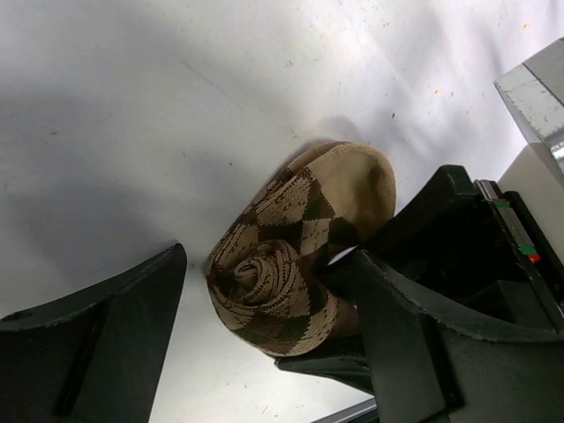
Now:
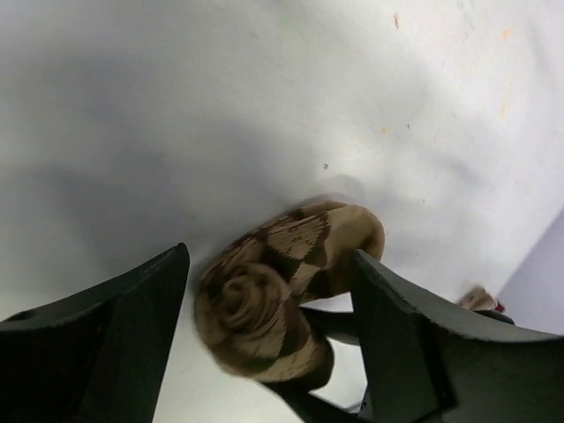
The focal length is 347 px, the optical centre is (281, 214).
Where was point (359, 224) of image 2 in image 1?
moved
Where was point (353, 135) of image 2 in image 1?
[416, 90]
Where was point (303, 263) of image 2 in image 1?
moved
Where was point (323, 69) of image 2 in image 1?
[408, 18]
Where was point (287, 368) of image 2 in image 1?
moved
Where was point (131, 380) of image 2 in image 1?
on the gripper
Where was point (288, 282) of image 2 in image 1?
moved
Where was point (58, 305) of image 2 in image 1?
on the gripper
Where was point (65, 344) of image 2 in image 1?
on the gripper
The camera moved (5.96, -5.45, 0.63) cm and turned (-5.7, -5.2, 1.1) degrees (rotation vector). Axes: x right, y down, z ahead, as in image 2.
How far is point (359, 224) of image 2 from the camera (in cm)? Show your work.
In image 1: it moved, so can't triangulate
Estimated depth ≈ 19.6 cm
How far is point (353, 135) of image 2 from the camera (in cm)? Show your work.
In image 1: (416, 90)
Lens distortion: small
With the camera's turn undone = (416, 90) rotated by (5.7, 5.2, -1.1) degrees = (458, 40)
Parallax in x = 458 - 353 = 105 px
Pixels from centre = 458 - 281 = 177 px
Depth = (focal length * move right - pixels from centre * move ahead) / parallax = (347 * 5.96 - 177 * 0.63) / 105 = (2068.12 - 111.51) / 105 = 1956.61 / 105 = 18.6 cm
